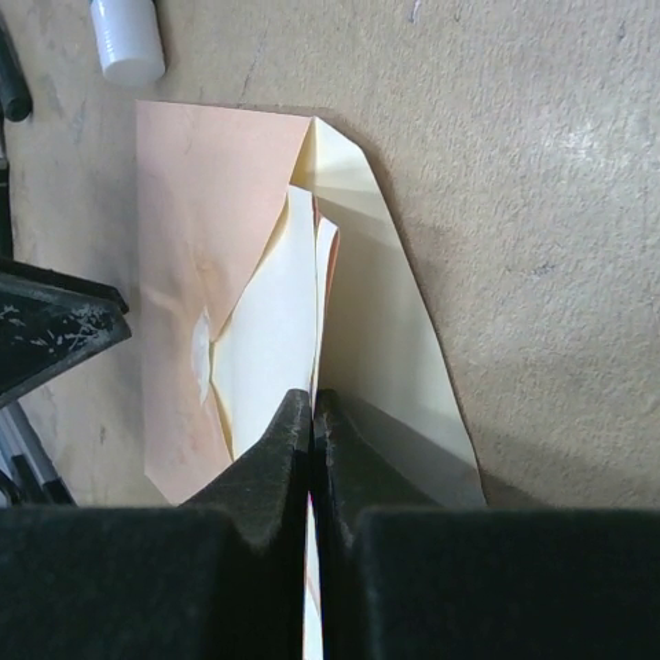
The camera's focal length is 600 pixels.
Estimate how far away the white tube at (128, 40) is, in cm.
18.1
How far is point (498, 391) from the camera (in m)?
0.112
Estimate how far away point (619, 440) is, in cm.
9.5
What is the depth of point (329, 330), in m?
0.146
